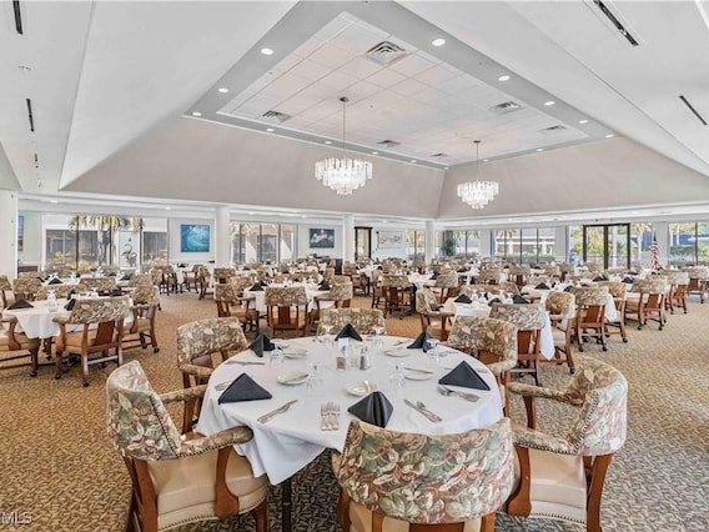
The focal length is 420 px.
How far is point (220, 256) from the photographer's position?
13269 mm

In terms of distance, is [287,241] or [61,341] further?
[287,241]

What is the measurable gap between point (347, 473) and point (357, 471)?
5cm

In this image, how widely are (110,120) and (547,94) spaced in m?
6.95

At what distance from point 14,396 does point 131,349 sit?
6.32 feet

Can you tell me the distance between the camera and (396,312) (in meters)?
10.2

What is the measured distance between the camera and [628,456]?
3204mm

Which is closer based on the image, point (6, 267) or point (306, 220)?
point (6, 267)

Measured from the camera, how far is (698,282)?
12568 mm

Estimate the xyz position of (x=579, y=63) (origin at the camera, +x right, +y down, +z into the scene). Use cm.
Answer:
(202, -182, 378)

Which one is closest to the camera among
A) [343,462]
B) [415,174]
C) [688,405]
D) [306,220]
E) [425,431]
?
[343,462]

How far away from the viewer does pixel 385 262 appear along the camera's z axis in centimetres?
1561

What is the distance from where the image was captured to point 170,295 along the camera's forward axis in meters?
13.7

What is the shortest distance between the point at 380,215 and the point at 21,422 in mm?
13712

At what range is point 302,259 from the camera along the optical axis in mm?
19343

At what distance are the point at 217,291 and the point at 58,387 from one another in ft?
8.25

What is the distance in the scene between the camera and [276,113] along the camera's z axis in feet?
28.1

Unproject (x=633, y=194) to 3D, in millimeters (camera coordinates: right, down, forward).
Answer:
(7978, -2055, 12110)

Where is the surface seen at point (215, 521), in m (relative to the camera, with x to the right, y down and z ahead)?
(-0.82, 1.50, 2.44)

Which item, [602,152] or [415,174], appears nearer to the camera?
[602,152]

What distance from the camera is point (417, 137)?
10.5 metres

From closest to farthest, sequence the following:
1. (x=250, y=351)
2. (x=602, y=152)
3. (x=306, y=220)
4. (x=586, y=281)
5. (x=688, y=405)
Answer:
(x=250, y=351) → (x=688, y=405) → (x=586, y=281) → (x=602, y=152) → (x=306, y=220)

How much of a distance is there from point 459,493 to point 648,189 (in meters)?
13.2
